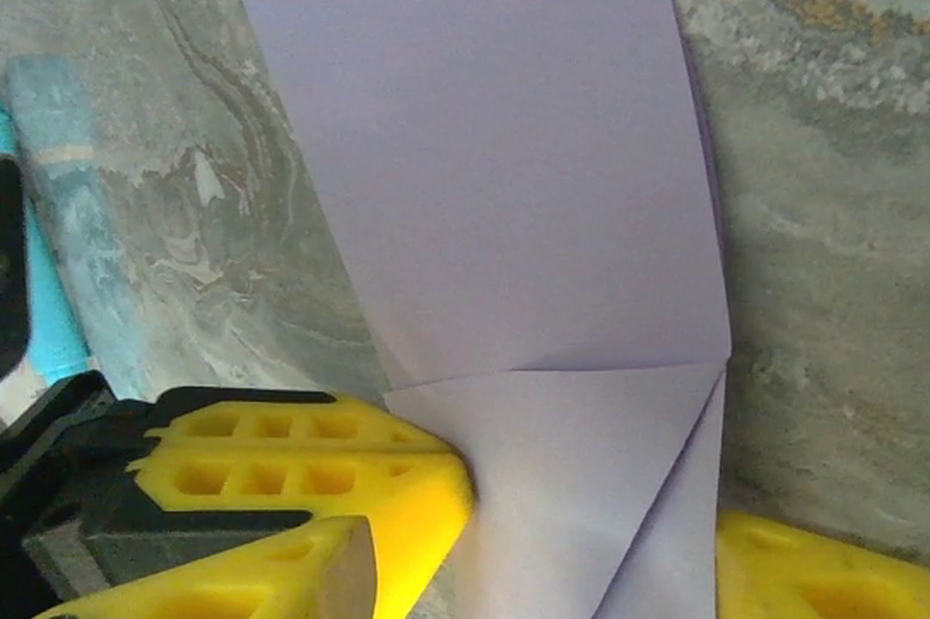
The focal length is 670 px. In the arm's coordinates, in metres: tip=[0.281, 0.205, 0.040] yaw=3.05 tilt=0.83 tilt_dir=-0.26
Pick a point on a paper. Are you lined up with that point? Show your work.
Paper: pixel (470, 41)
Spot straight below the gripper: (638, 474)
Gap right in the image ≈ -0.036 m
Gap up in the image ≈ 0.068 m
Image right, in the arm's axes = (cos(yaw), sin(yaw)) = (cos(3.05), sin(3.05)) = (-0.996, 0.091)
Image up, in the arm's axes = (-sin(yaw), cos(yaw)) = (-0.091, -0.996)
Move = gap right × image right + gap up × image up = -0.036 × (-0.996, 0.091) + 0.068 × (-0.091, -0.996) = (0.030, -0.071) m
New position = tip + move = (0.281, 0.205) + (0.030, -0.071) = (0.311, 0.134) m
Length of the move = √(0.030² + (-0.071)²) = 0.077 m
Lined up (within 0.02 m)? 0.077 ≥ 0.02, so no
